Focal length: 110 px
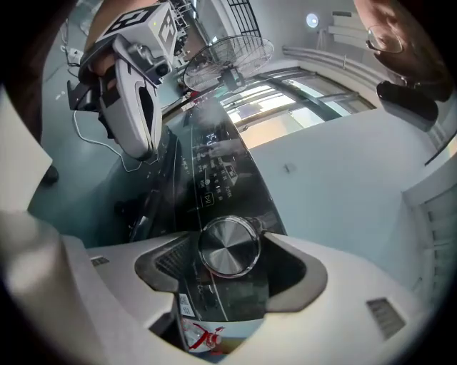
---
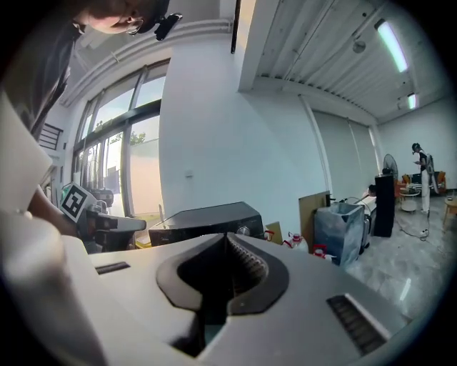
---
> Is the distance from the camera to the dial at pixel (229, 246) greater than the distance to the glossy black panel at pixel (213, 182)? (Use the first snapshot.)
No.
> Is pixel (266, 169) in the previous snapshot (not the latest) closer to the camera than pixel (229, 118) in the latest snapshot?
Yes.
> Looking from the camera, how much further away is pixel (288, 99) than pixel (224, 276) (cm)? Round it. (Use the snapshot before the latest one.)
178 cm.
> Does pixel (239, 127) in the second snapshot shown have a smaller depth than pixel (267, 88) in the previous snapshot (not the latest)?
Yes.
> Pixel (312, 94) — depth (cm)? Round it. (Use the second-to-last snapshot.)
160 cm.
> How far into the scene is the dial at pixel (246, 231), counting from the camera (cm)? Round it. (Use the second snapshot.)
47 cm.
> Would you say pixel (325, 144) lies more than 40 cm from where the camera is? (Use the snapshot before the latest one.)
Yes.
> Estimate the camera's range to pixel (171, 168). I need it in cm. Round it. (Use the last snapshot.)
126 cm.
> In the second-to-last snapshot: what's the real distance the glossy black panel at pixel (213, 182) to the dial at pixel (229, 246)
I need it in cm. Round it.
9 cm.
